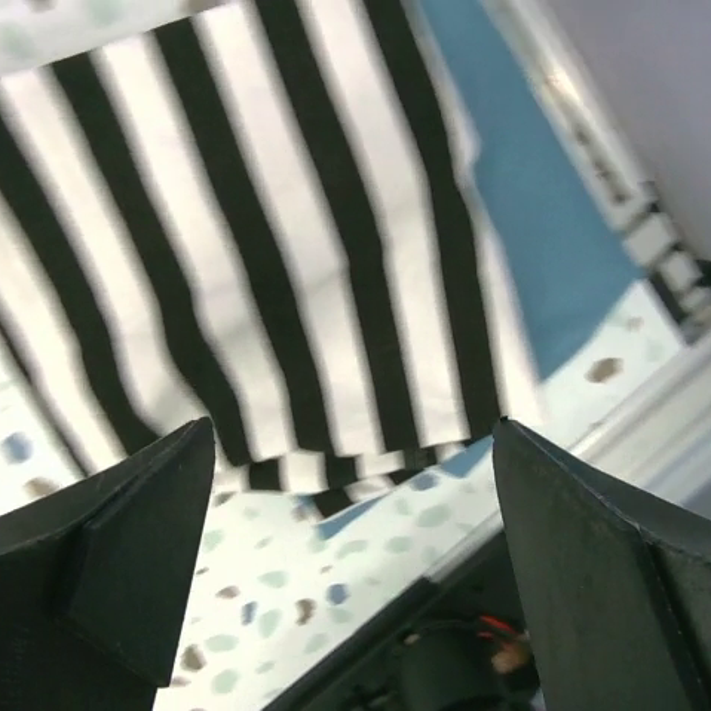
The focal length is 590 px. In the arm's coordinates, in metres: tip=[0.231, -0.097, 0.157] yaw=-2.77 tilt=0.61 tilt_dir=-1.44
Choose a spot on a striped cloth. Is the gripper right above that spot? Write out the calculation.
Striped cloth: at (215, 214)
Where the gripper would land: (311, 326)
Gap right in the image ≈ -0.040 m
Gap up in the image ≈ 0.050 m
Image right, in the arm's axes = (cos(yaw), sin(yaw)) = (cos(-2.77), sin(-2.77)) = (-0.932, -0.363)
Image up, in the arm's axes = (-sin(yaw), cos(yaw)) = (0.363, -0.932)
Move = gap right × image right + gap up × image up = -0.040 × (-0.932, -0.363) + 0.050 × (0.363, -0.932) = (0.055, -0.032) m
Goal = tip + move = (0.231, -0.097) + (0.055, -0.032) = (0.286, -0.129) m
Length of the move = √(0.055² + (-0.032)²) = 0.064 m
Lined up (within 0.02 m)? 0.064 ≥ 0.02, so no
